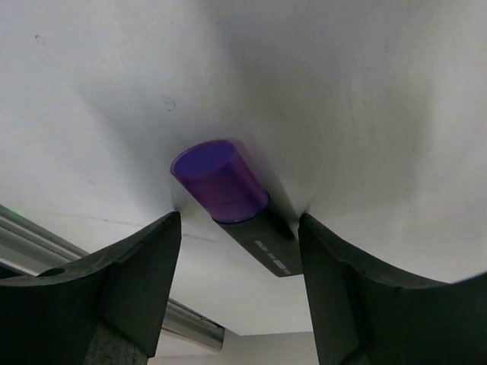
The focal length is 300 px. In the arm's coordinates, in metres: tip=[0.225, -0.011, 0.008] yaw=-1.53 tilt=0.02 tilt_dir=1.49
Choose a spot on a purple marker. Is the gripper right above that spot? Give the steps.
Purple marker: pixel (211, 170)
Spot straight below the gripper: (238, 218)
Error right in the image ≈ -0.007 m
Error up in the image ≈ 0.050 m
Image right, in the arm's axes = (cos(yaw), sin(yaw)) = (cos(-1.53), sin(-1.53)) = (0.041, -0.999)
Image up, in the arm's axes = (-sin(yaw), cos(yaw)) = (0.999, 0.041)
Move = error right × image right + error up × image up = -0.007 × (0.041, -0.999) + 0.050 × (0.999, 0.041) = (0.050, 0.009) m
Goal = tip + move = (0.225, -0.011) + (0.050, 0.009) = (0.275, -0.002) m
Distance to move = √(0.050² + 0.009²) = 0.051 m
Lined up (within 0.02 m)? 0.051 ≥ 0.02, so no
